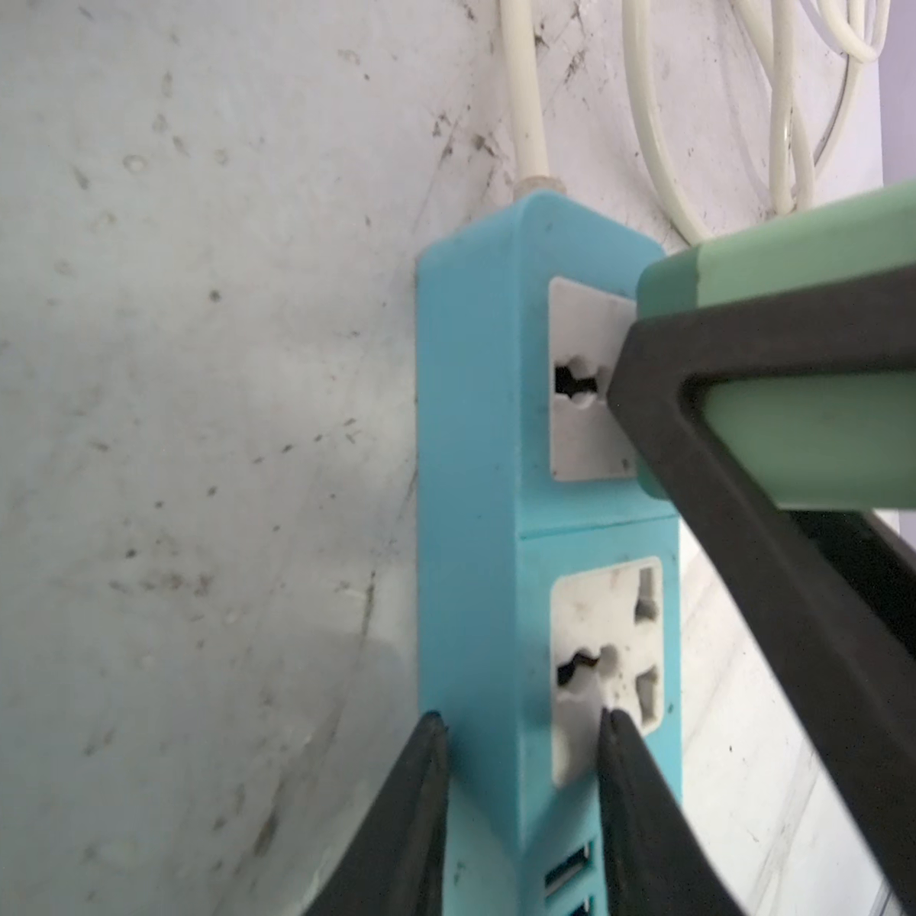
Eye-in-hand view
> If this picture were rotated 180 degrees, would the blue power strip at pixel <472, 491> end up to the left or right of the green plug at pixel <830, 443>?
right
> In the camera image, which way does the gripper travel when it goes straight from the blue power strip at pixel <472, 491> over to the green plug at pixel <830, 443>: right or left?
right
